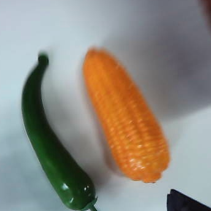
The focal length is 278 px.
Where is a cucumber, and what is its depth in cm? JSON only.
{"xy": [52, 144], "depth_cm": 23.9}
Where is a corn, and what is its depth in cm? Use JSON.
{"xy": [125, 116], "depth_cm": 22.3}
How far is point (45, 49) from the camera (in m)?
0.30
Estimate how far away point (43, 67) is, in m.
0.28
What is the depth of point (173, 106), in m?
0.28
